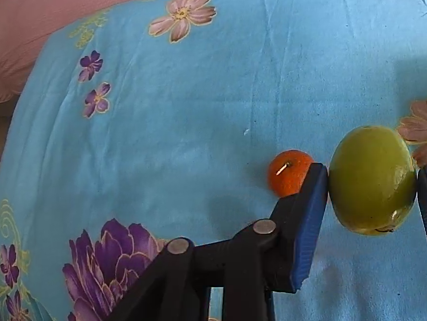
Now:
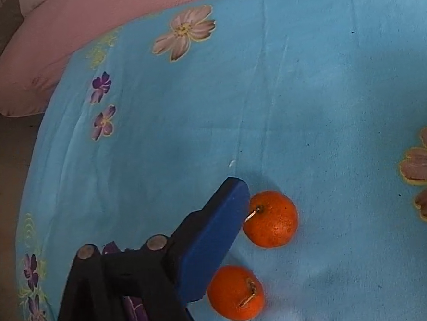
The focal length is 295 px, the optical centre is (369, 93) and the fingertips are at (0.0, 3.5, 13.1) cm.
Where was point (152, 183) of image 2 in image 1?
[159, 156]
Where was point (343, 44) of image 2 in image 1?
[340, 34]
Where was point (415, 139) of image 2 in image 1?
[406, 110]
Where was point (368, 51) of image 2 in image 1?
[362, 40]
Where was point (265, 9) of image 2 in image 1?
[265, 0]
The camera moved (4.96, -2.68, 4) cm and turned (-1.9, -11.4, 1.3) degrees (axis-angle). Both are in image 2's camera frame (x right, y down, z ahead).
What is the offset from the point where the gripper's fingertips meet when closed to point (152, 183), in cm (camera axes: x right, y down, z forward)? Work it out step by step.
Match in image 1: (159, 156)
Lens distortion: too large to triangulate
Depth ≈ 18.8 cm
Right of the camera ≈ -18.0 cm
Down from the camera ≈ 7.5 cm
Offset = (right, down, depth) - fingertips = (-18.0, 7.5, 18.8) - (0.0, 3.5, 13.1) = (-18.0, 4.0, 5.7) cm
Is that point where the fingertips would close? no
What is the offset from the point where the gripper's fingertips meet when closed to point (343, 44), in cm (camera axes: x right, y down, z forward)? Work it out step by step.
Match in image 1: (340, 34)
Lens distortion: small
Without the rotation = (340, 34) rotated by (1.9, 11.4, -1.3) degrees = (397, 24)
Parallax in x = 397 - 343 = 54 px
Pixels from centre = 397 - 369 = 28 px
Depth = (focal length × move right - pixels from centre × move ahead) / parallax = (295 × 4.96 - 28 × 4) / 54 = (1463.2 - 112) / 54 = 1351.2 / 54 = 25.0 cm
Right of the camera = (x - centre x) × depth / focal length = (343 - 369) × 25.0 / 295 = -2.2 cm
Down from the camera = (y - centre y) × depth / focal length = (44 - 93) × 25.0 / 295 = -4.2 cm
Offset = (right, down, depth) - fingertips = (-2.2, -4.2, 25.0) - (0.0, 3.5, 13.1) = (-2.2, -7.7, 11.9) cm
Is that point where the fingertips would close? no
